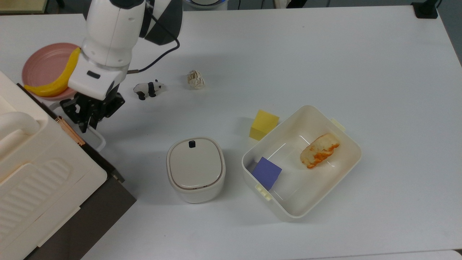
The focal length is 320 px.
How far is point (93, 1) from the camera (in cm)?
50.4
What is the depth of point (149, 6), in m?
0.59
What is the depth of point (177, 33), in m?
0.65
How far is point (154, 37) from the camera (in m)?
0.63
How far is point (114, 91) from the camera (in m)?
0.65
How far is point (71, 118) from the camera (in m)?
0.67
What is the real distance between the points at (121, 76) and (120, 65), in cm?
2.7
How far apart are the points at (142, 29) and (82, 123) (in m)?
0.25
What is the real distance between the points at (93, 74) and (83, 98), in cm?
10.2
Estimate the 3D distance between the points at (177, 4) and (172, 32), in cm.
5.2
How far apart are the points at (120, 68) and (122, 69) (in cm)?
0.8
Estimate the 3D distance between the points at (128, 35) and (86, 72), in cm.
10.3
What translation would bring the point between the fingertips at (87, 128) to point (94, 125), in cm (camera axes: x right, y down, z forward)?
2.0, -0.7, -1.1
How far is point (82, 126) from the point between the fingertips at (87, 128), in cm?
2.9
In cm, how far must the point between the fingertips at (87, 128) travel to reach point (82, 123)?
3.9
